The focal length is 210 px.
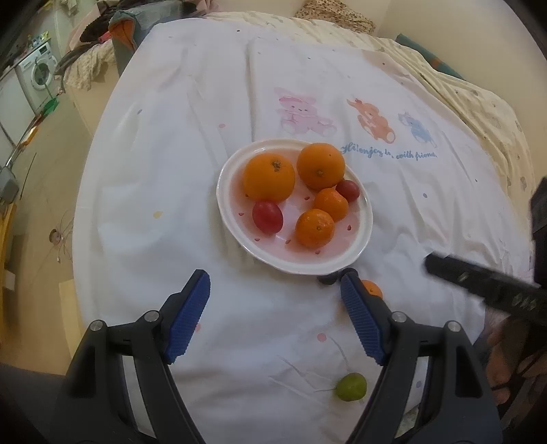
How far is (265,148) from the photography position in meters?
0.278

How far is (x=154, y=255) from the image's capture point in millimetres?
184

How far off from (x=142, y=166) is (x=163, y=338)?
227 millimetres

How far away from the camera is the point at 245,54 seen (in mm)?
417

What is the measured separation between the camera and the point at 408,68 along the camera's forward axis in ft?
2.122

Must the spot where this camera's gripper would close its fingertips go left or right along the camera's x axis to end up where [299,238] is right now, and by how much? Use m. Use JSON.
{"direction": "right", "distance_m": 0.027}

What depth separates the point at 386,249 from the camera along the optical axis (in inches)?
10.03

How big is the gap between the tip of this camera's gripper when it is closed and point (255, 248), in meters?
0.077

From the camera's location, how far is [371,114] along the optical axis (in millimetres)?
397

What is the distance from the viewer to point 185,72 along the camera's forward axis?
0.338 m

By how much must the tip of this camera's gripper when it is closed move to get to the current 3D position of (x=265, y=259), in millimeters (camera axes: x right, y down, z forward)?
(-8, 3, 66)

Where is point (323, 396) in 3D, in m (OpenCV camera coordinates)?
(0.048, 0.173, 0.148)

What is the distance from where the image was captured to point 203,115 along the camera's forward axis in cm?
29.7

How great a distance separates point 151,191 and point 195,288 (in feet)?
0.556

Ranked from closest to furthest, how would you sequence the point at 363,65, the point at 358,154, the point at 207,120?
the point at 207,120 → the point at 358,154 → the point at 363,65

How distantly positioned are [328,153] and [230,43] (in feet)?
1.634

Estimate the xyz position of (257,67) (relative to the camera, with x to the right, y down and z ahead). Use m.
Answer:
(-0.038, -0.348, 0.390)

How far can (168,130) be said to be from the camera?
260mm

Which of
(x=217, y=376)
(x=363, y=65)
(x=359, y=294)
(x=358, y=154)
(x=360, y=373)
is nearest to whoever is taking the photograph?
(x=359, y=294)

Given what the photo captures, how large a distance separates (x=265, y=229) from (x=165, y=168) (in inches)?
5.77

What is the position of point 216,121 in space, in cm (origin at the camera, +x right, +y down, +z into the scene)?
(-9.1, -15.4, 29.6)

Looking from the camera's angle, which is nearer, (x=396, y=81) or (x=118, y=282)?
(x=118, y=282)

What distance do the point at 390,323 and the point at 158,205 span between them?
0.231 meters

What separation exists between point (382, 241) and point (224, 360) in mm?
240

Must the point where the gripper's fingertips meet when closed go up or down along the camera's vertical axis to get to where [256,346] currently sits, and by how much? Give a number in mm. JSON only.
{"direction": "down", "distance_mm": 84}

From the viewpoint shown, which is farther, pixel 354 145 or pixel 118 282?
pixel 354 145

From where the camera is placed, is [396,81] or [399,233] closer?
[399,233]
